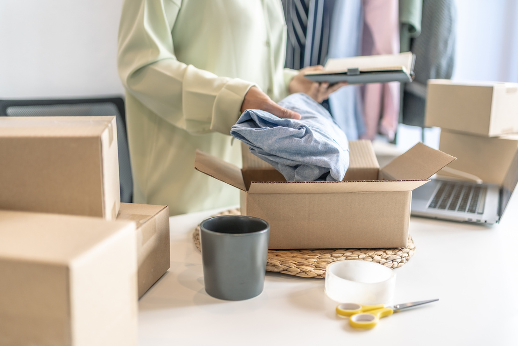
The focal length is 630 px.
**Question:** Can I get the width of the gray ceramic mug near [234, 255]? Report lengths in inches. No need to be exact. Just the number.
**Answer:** 3

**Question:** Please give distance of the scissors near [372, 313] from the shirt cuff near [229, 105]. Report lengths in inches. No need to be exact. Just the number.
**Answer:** 17

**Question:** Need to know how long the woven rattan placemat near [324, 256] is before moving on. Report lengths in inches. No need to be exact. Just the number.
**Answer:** 12

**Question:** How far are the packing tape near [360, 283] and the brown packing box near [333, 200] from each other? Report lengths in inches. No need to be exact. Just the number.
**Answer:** 6

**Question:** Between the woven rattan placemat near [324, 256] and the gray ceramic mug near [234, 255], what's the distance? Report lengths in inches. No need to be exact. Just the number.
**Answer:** 7

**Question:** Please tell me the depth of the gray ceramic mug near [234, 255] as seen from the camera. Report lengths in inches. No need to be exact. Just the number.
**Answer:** 30

